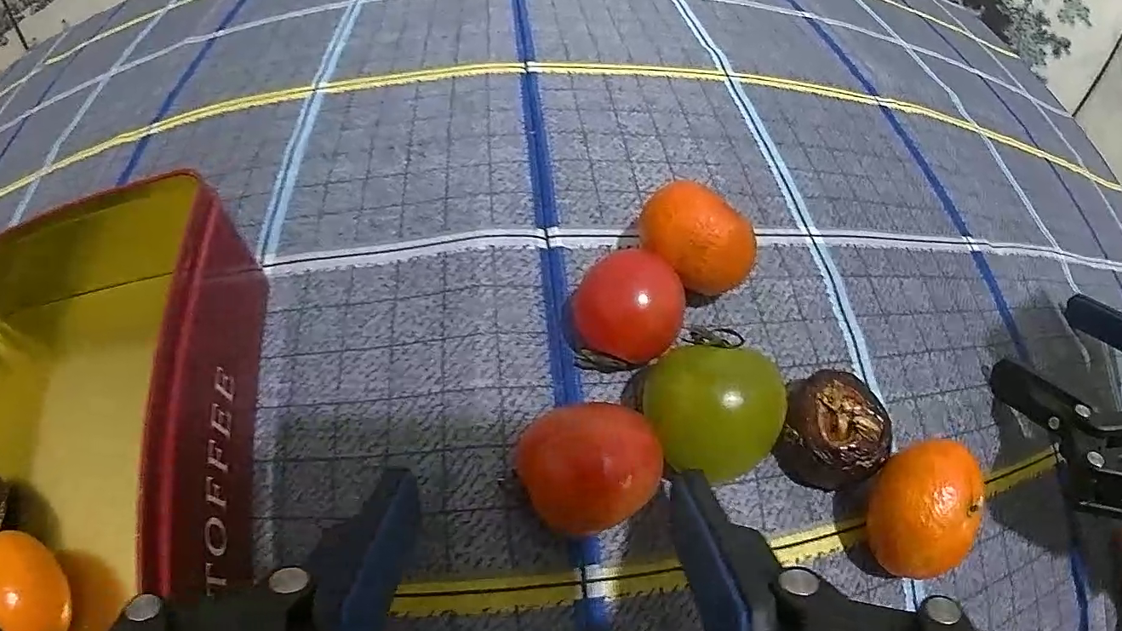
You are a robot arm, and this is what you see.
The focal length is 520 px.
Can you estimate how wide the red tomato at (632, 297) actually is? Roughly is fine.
Around 0.03 m, I'd say.
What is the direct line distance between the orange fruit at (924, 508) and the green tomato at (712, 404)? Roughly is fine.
Roughly 0.07 m in a straight line.
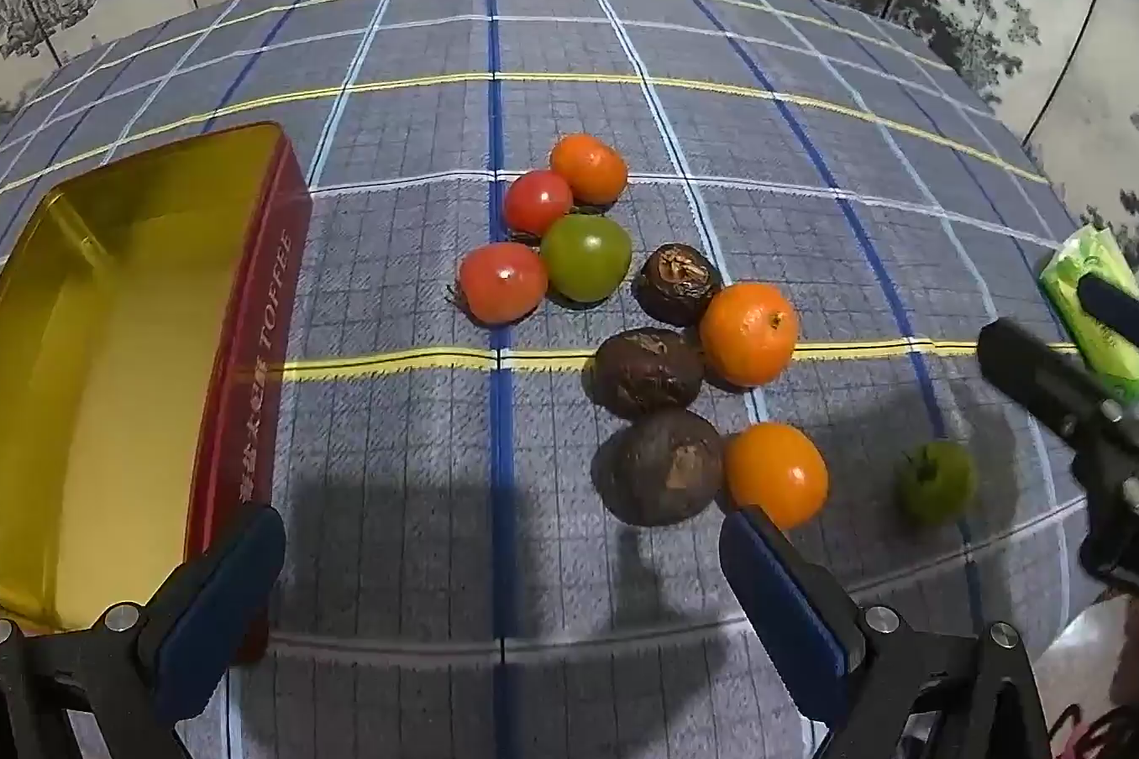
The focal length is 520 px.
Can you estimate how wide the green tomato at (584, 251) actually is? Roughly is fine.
Around 0.04 m, I'd say.
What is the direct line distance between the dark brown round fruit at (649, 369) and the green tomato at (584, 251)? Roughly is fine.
Roughly 0.05 m in a straight line.
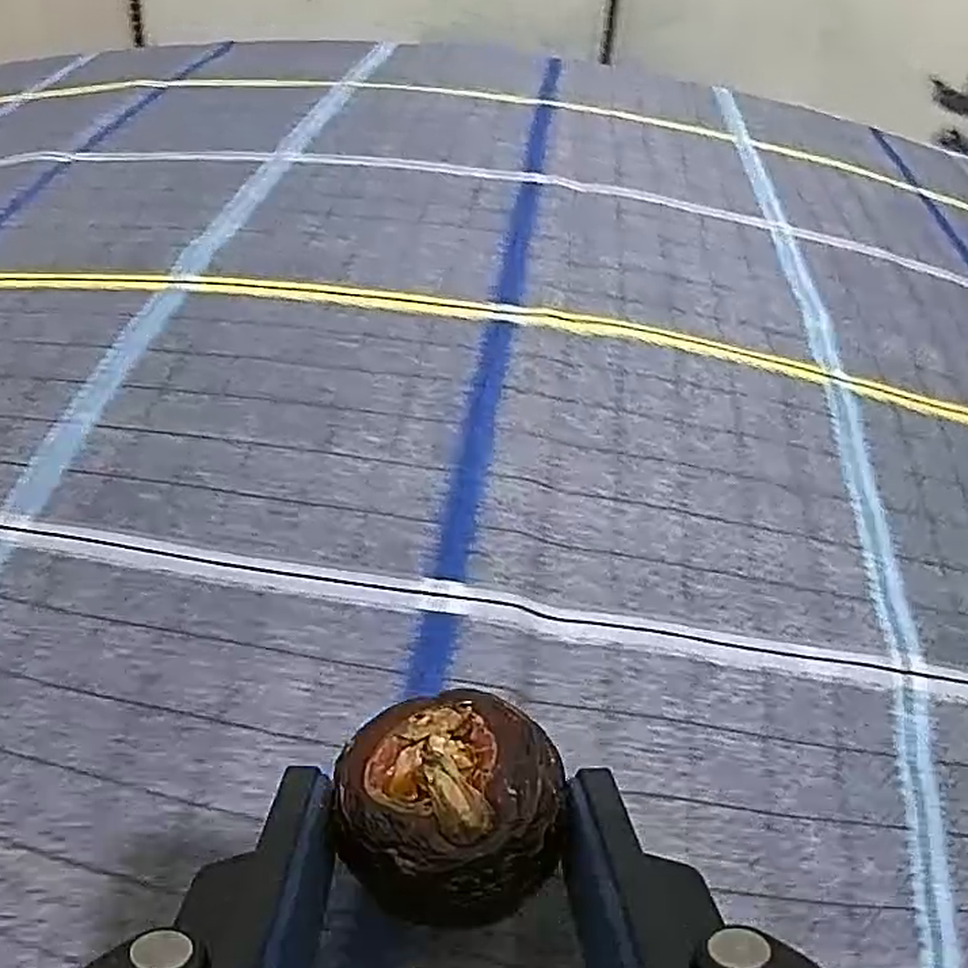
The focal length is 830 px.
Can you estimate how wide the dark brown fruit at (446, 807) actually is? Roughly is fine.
Around 0.03 m, I'd say.
